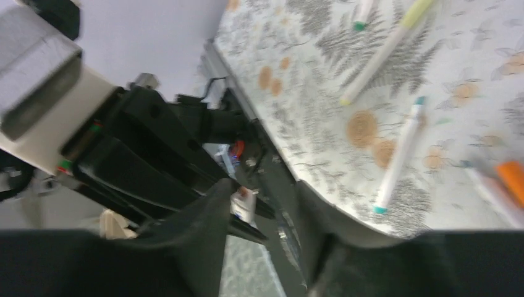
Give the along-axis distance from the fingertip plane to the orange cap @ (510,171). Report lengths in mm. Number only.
22
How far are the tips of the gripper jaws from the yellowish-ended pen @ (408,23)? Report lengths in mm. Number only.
212
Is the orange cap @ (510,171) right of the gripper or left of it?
right
